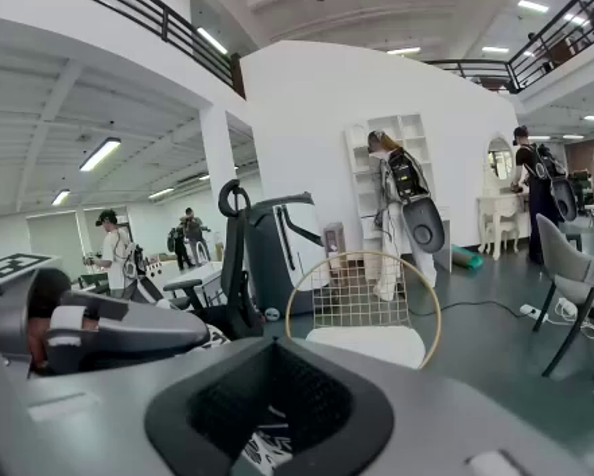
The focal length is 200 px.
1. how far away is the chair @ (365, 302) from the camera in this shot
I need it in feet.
6.1 feet
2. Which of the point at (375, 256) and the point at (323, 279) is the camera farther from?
the point at (375, 256)
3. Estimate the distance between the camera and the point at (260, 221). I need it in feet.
5.3 feet
